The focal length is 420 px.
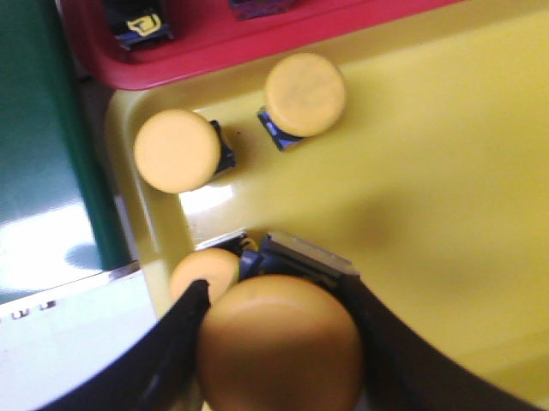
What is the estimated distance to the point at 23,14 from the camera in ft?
0.637

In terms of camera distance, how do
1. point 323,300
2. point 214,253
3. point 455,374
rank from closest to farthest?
1. point 455,374
2. point 323,300
3. point 214,253

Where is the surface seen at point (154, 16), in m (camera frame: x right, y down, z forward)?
(-0.062, -0.094, 0.224)

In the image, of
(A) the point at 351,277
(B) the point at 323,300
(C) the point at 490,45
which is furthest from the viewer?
(C) the point at 490,45

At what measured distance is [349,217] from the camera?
268 millimetres

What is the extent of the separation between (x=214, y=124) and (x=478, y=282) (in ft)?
0.626

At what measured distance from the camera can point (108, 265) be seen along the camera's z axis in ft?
0.648

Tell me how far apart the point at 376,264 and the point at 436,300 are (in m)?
0.044

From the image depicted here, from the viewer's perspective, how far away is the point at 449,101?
26.7 centimetres

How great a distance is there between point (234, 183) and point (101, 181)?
0.279 ft

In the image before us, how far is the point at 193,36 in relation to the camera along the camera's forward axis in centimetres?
26.4

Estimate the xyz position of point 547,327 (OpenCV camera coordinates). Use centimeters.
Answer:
(17.5, 8.4, 27.1)

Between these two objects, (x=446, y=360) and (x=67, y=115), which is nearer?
(x=446, y=360)

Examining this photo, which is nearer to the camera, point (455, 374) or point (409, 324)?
point (455, 374)

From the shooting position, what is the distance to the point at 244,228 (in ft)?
0.873

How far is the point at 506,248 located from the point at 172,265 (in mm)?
207

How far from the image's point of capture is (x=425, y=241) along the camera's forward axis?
0.880ft

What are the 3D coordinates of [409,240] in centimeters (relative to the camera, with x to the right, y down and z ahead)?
(8.7, 2.8, 26.8)

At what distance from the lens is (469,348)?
0.883ft

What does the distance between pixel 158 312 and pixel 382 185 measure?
0.508 feet

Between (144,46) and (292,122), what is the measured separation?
112 millimetres

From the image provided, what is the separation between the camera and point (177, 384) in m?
0.075
